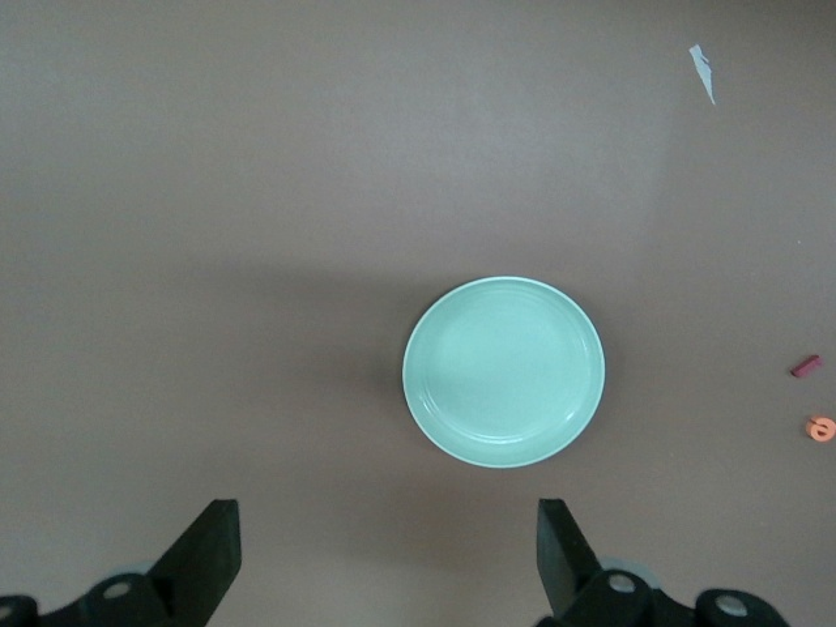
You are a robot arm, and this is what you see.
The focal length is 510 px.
> Before grasping the green plate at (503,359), should you move the gripper right? Answer in JSON.
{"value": true}
> Forward gap along the tool axis between gripper tips and the green plate in mm? Answer in JSON.
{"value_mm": 350}
